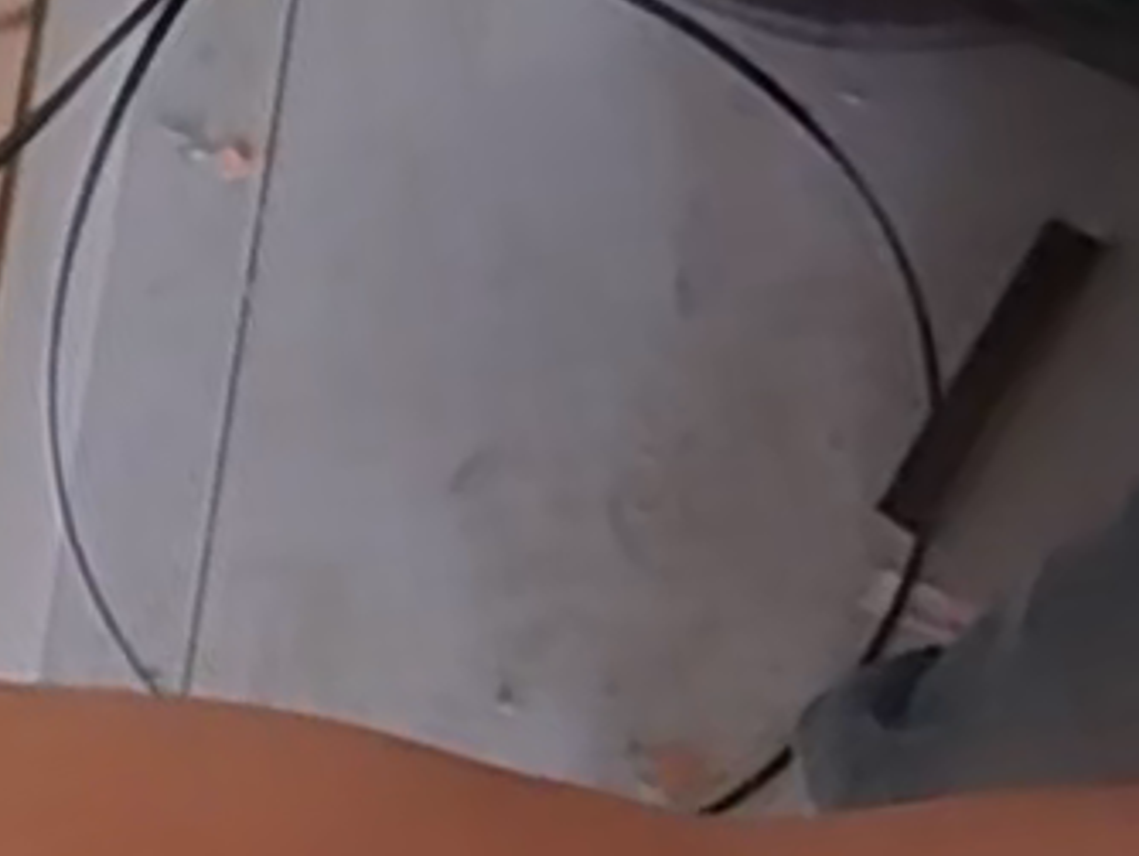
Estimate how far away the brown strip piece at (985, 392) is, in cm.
76.3
